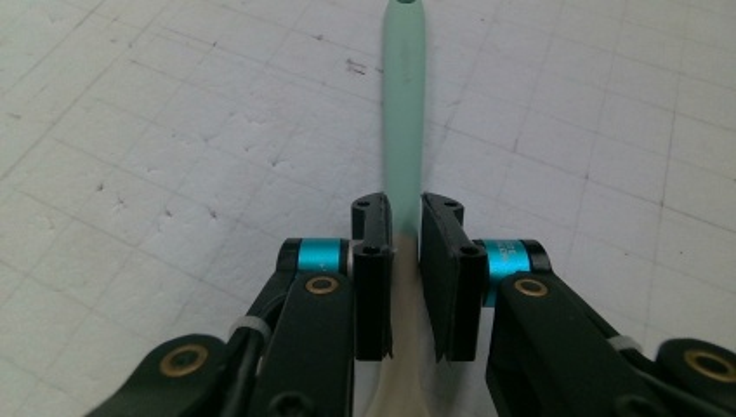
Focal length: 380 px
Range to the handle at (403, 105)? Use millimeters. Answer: around 131 millimeters
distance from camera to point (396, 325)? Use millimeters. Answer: around 89 millimeters
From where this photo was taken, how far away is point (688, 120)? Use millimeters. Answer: around 132 millimeters
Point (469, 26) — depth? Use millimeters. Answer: around 150 millimeters
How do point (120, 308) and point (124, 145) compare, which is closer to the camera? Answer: point (120, 308)
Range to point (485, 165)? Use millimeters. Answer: around 124 millimeters
